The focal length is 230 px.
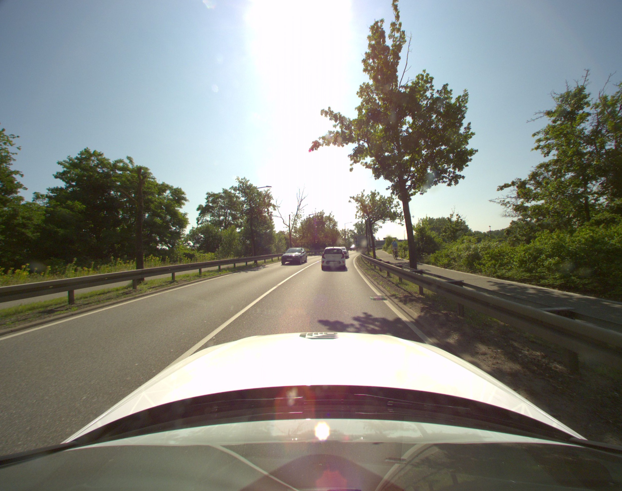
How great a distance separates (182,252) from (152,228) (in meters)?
3.84

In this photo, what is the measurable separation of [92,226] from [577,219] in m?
35.7

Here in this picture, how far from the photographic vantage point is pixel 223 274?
498 inches

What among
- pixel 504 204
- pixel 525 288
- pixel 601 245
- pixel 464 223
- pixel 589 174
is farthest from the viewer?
pixel 464 223

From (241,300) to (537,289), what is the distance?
8.11m

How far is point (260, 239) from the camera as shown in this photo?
3489cm

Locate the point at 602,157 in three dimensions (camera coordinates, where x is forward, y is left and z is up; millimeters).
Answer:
(6532, -8072, 2394)

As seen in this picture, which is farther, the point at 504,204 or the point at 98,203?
the point at 98,203

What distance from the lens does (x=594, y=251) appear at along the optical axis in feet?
18.6

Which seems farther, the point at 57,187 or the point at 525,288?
the point at 57,187

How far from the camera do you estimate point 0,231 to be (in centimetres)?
1377

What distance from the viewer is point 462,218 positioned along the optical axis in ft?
73.0

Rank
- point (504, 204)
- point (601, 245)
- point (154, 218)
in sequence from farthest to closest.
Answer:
1. point (154, 218)
2. point (504, 204)
3. point (601, 245)

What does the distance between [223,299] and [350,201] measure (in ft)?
46.3

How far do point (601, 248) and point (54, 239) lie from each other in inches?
1313

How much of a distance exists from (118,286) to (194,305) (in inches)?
252

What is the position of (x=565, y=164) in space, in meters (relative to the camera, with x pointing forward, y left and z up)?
(8.25, -8.86, 2.78)

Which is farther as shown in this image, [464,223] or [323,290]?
[464,223]

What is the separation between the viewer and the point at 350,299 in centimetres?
653

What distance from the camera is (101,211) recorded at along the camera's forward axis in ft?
72.9

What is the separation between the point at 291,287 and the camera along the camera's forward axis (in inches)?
337

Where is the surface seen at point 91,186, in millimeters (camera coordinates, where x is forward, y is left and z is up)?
(22268, 21446, 5469)

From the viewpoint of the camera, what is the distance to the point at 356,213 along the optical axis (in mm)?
19488
